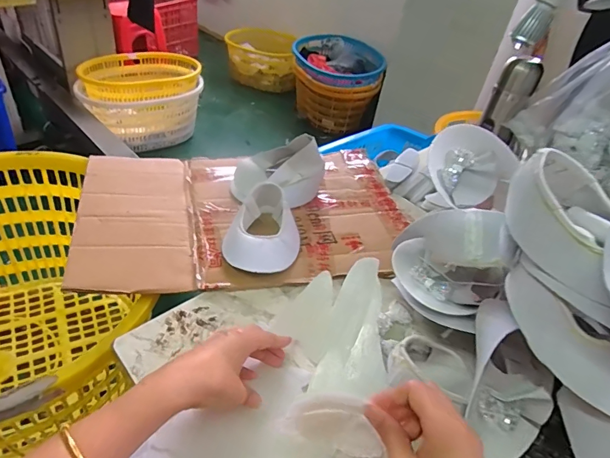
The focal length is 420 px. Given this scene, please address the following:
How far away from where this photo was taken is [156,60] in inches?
95.55

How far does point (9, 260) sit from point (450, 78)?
2086mm

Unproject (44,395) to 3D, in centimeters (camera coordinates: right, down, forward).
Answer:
(-28.3, 18.1, 43.5)

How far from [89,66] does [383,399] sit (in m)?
2.38

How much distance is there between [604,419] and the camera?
1.214 ft

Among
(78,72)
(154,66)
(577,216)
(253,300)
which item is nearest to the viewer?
(577,216)

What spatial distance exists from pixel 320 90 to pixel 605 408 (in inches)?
91.62

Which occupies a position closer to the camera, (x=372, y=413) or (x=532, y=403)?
(x=372, y=413)

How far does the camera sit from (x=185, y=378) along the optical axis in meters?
0.35

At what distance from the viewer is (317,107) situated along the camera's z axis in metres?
2.56

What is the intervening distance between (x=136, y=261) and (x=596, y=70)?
0.70 metres

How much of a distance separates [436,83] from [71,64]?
6.321ft

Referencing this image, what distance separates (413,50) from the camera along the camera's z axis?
2.15 meters

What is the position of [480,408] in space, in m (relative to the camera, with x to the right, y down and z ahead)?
(0.165, 0.171, 0.421)

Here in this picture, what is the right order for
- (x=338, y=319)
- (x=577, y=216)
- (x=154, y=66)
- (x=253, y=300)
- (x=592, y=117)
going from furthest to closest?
(x=154, y=66), (x=592, y=117), (x=253, y=300), (x=338, y=319), (x=577, y=216)

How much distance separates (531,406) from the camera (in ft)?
1.42

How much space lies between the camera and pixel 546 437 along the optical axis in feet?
1.48

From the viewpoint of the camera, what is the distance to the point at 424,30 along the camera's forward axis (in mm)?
2086

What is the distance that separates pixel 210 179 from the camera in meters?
0.73

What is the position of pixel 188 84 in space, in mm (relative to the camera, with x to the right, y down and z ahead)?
(-632, -778, 2234)

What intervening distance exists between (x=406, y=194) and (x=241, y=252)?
1.169 feet

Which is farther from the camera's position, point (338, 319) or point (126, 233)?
point (126, 233)

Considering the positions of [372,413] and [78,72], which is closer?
[372,413]
